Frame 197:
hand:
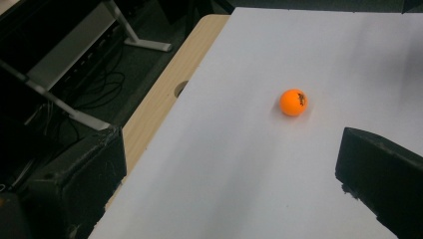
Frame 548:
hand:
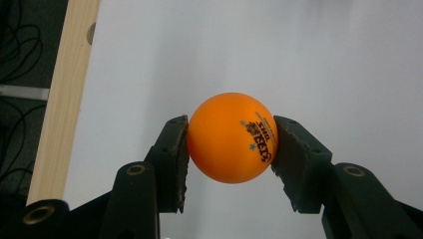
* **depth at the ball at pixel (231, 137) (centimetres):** 7.3
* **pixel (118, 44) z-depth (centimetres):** 36.7
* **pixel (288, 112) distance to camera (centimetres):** 29.2
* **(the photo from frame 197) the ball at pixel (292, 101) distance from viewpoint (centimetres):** 31.2
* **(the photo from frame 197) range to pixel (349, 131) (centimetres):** 7.9
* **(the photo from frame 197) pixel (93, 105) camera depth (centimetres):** 153.4
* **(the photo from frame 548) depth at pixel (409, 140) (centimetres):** 25.7
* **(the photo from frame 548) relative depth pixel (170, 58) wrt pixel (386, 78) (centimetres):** 7.1
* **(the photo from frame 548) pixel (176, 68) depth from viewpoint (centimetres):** 33.7
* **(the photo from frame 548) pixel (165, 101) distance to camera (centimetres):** 33.4
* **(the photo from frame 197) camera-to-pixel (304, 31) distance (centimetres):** 42.8
